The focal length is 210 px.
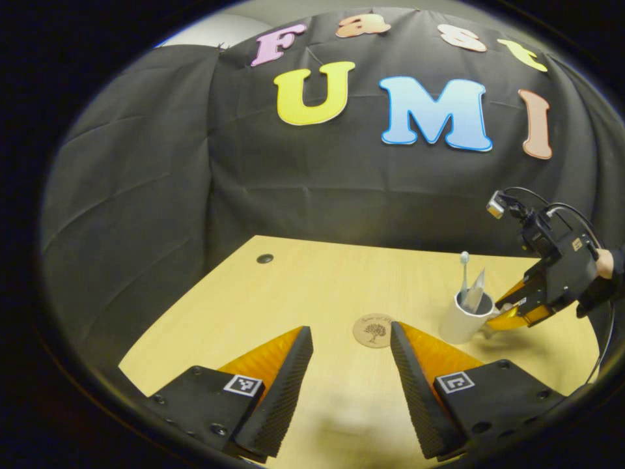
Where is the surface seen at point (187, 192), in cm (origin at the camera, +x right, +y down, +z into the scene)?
(-65.3, -23.8, 89.7)

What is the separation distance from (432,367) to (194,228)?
113.2 cm

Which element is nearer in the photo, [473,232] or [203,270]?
[473,232]

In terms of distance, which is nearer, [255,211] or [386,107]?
[386,107]

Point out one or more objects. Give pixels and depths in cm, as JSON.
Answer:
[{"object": "coaster", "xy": [374, 330], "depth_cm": 37.1}]

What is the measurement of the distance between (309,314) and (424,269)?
379mm

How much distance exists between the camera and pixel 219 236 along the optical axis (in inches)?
46.07

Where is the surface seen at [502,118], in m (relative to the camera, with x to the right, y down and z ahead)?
(0.711, -0.543, 0.413)

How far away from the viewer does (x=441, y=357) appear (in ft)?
0.246

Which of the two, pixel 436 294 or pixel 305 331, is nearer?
pixel 305 331

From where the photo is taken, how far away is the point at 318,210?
37.56 inches

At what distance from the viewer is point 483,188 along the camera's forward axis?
0.596m

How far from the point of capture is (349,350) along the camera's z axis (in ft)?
1.108

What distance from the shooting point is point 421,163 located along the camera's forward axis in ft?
2.240

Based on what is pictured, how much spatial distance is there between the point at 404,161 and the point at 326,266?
548mm

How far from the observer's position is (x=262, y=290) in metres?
0.539

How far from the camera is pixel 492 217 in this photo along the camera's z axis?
2.027 ft

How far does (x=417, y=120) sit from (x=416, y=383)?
0.881m
